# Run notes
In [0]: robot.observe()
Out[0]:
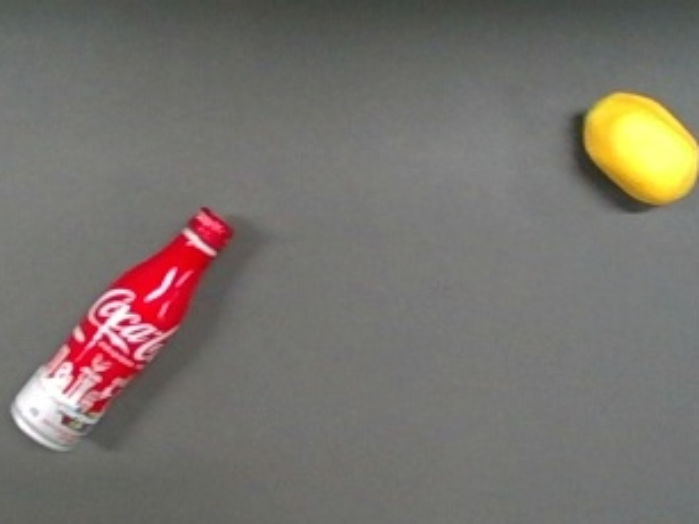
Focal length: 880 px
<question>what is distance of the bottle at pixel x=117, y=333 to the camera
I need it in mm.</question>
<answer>561 mm.</answer>
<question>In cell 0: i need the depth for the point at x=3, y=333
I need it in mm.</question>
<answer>612 mm.</answer>
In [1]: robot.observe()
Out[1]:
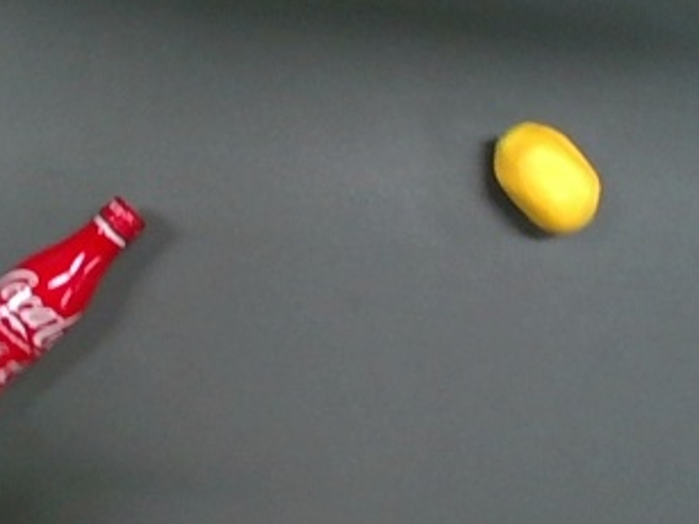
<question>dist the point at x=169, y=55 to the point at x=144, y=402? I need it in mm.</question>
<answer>241 mm.</answer>
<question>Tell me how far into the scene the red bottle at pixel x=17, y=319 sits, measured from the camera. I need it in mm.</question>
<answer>547 mm.</answer>
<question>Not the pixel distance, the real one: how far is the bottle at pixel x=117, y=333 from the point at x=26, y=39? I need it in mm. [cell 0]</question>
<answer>216 mm.</answer>
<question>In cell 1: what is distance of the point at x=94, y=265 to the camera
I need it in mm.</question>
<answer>564 mm.</answer>
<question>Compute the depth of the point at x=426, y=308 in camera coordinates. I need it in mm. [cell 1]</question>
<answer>630 mm.</answer>
